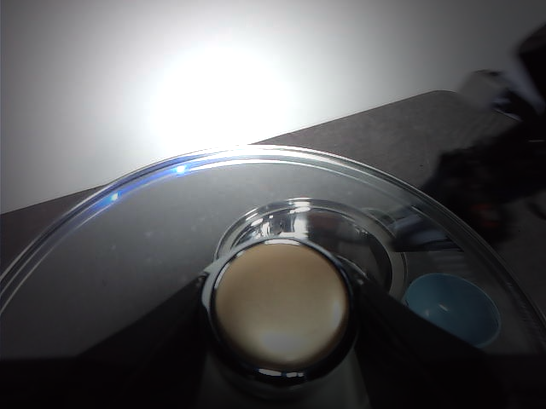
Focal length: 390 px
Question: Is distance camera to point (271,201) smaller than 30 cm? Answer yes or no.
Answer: Yes.

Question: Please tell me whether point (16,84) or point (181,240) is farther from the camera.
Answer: Point (16,84).

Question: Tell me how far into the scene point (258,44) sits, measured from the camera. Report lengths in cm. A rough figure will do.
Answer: 83 cm.

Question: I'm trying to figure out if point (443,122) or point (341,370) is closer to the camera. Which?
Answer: Point (341,370).

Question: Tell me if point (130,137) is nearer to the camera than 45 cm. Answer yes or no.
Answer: No.

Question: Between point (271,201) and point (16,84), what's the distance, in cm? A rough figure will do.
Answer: 68 cm.

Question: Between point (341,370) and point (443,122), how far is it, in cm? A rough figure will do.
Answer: 103 cm.

